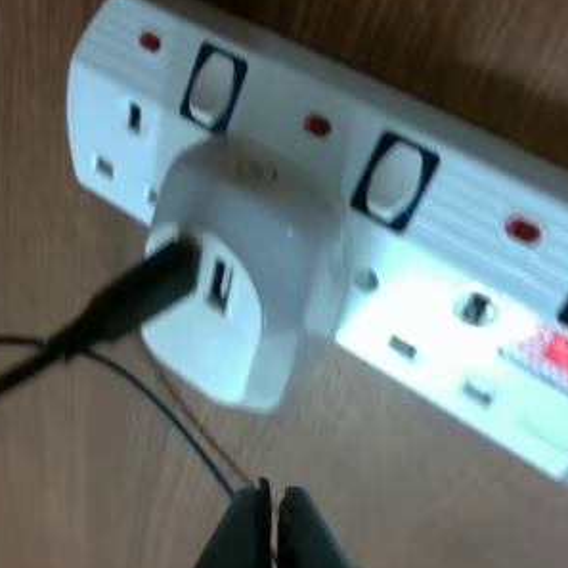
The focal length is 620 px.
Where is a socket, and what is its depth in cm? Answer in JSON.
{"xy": [435, 274], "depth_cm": 14.9}
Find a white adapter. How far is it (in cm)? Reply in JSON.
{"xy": [240, 282], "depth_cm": 13.9}
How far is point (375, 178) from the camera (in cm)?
14.8
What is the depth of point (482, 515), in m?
0.217
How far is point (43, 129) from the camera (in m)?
0.249
